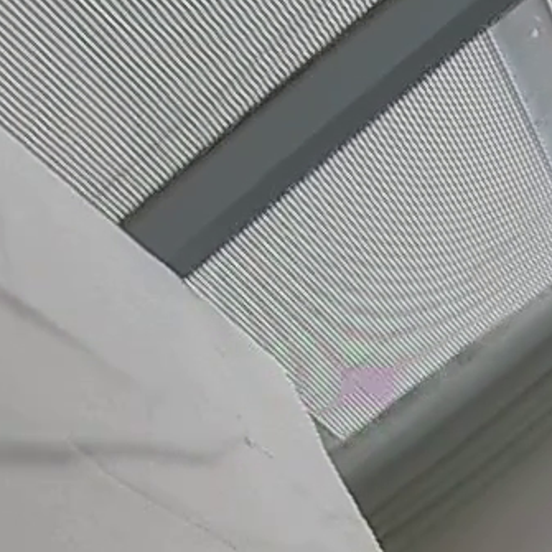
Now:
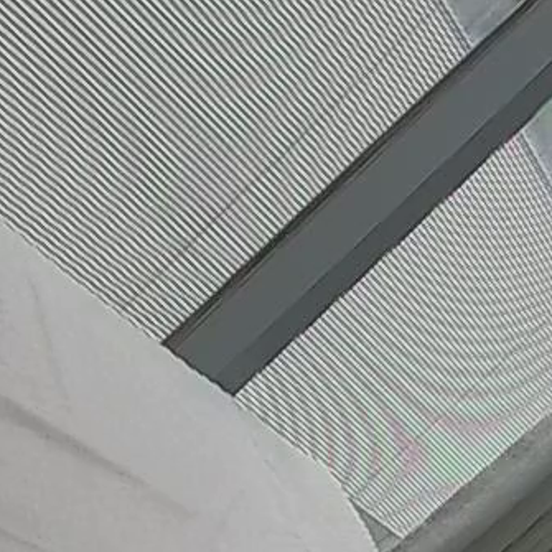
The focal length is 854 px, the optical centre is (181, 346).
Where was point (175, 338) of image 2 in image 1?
[124, 220]
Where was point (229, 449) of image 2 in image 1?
[174, 325]
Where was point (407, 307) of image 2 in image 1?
[363, 204]
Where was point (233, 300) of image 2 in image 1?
[185, 187]
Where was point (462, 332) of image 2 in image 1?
[417, 233]
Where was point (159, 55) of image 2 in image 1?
out of view
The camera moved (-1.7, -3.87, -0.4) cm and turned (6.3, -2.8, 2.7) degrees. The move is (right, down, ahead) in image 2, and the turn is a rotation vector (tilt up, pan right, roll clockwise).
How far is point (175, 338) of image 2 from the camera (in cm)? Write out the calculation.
In image 1: (124, 220)
Lens distortion: small
Corrected for the turn = (124, 220) rotated by (-6.3, 2.8, -2.7) degrees = (163, 317)
Disparity in y = 317 - 338 = -21 px
Pixels from centre = 317 - 346 = -29 px
Depth = (focal length × move down - pixels from centre × move ahead) / disparity = (854 × (-3.87) - (-29) × (-0.4)) / (-21) = (-3304.98 - 11.6) / (-21) = -3316.58 / (-21) = 157.9 cm
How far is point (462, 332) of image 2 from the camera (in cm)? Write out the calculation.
In image 1: (417, 233)
Lens distortion: too large to triangulate
Estimated depth ≈ 164.4 cm
